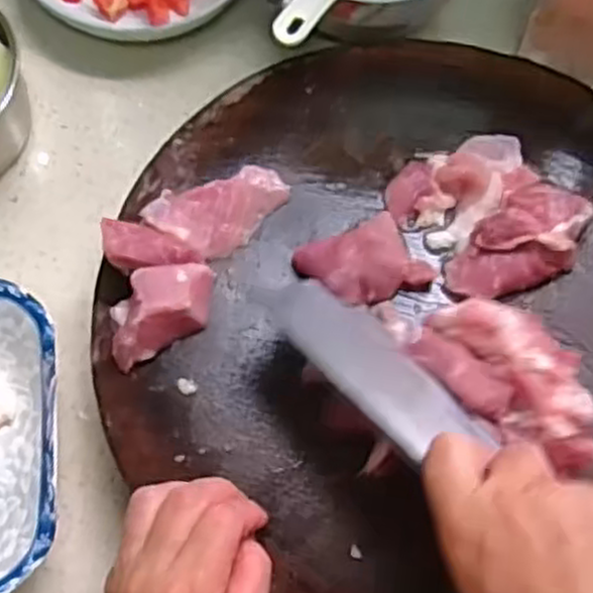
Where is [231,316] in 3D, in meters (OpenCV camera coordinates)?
(-0.037, 0.012, 0.440)

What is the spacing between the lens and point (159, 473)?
1.310ft

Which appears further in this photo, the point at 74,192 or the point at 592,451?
the point at 74,192

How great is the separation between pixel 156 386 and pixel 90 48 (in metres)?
0.273

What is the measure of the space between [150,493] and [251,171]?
0.662 feet

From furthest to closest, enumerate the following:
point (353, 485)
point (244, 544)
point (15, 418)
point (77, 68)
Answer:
point (77, 68) → point (15, 418) → point (353, 485) → point (244, 544)

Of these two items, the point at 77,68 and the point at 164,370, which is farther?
the point at 77,68

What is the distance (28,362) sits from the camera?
0.451m

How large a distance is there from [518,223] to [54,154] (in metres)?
0.304

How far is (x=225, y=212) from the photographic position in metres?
0.456

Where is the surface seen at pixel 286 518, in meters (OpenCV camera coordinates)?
(-0.005, 0.115, 0.394)

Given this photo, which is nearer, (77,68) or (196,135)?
(196,135)

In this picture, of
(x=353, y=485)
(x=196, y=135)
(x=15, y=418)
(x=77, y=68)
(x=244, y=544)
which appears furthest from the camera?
(x=77, y=68)

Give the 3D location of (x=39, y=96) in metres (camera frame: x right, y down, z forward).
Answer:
(-0.176, -0.136, 0.546)

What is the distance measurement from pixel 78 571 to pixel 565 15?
0.451 meters

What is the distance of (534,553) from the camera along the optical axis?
0.950ft

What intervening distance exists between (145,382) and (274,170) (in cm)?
15.3

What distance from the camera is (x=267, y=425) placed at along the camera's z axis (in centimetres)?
41.5

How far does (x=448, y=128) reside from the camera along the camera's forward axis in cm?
50.3

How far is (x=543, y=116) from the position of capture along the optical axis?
516 millimetres

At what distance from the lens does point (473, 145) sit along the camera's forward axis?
19.04 inches

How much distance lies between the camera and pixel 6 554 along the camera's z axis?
40.3cm

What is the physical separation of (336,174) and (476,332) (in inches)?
5.32
